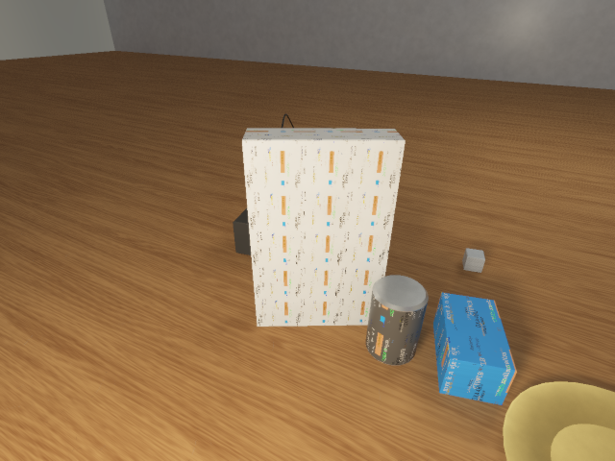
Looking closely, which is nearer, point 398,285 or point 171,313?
point 398,285

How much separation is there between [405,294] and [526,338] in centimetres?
23.8

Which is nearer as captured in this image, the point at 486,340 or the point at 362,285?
the point at 486,340

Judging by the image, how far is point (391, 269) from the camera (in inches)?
28.16

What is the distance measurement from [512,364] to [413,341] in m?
0.118

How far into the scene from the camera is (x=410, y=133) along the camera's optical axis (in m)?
1.526

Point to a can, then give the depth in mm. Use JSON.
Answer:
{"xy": [395, 319], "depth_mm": 472}

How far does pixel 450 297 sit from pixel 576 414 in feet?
0.649

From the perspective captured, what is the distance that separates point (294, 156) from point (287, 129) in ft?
0.167

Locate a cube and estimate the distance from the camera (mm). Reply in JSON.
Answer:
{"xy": [473, 260], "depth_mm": 700}

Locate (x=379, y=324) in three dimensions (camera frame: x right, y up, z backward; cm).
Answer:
(9.6, -12.6, -49.2)

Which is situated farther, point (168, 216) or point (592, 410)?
point (168, 216)

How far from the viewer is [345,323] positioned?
1.910 feet

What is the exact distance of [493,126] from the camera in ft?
5.402

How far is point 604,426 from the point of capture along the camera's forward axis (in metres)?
0.441

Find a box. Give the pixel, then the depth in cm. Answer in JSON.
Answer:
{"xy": [472, 350], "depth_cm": 46.1}

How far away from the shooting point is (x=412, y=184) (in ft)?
3.514

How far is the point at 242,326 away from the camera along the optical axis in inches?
22.91

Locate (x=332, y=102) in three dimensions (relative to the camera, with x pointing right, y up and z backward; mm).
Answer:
(137, 720, -2052)

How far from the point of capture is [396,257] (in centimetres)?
74.9
